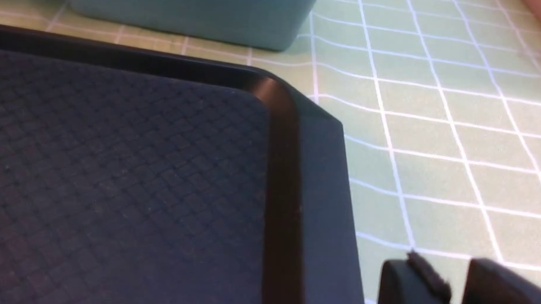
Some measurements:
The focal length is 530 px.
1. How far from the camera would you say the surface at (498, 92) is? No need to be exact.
42 cm
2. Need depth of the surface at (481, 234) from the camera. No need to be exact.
30 cm
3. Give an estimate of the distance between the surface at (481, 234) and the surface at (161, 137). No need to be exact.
19 cm
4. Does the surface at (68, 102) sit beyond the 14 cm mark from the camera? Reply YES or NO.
YES
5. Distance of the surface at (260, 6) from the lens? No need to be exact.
38 cm
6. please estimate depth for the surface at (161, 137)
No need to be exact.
31 cm
